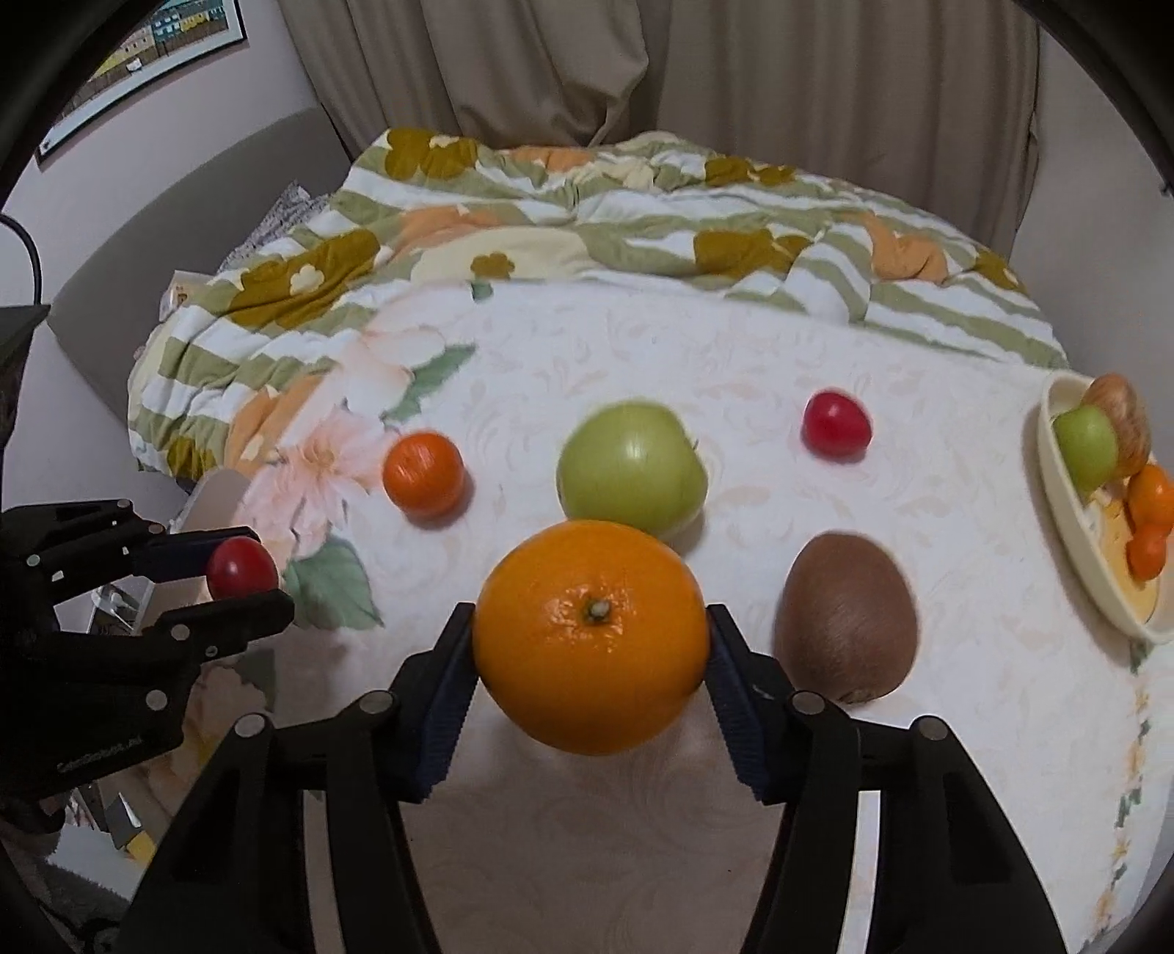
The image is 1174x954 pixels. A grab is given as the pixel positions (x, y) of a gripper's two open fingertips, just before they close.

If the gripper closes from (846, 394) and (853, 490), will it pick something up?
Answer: Yes

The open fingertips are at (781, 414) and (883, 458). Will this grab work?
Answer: Yes

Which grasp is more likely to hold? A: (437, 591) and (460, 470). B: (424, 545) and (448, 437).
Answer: B

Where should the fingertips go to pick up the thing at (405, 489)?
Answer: [[382, 525], [484, 450]]

